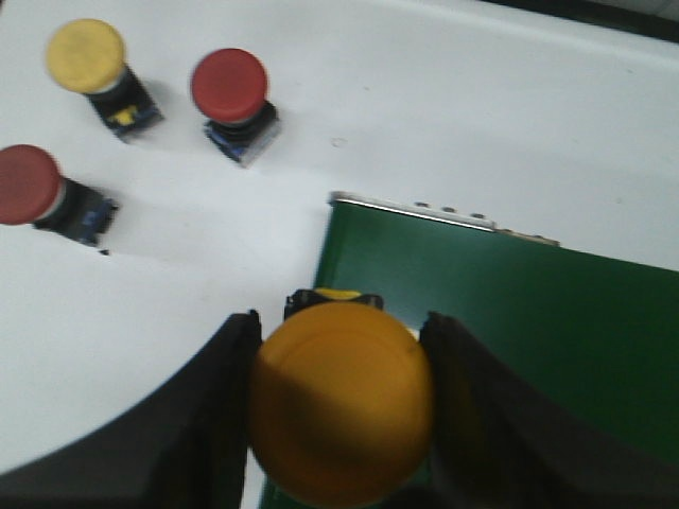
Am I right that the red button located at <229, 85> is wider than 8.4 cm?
No
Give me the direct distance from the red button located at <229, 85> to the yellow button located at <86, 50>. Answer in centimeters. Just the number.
7.1
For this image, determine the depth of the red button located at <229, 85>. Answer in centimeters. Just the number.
25.4
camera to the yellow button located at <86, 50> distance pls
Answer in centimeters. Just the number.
25.3
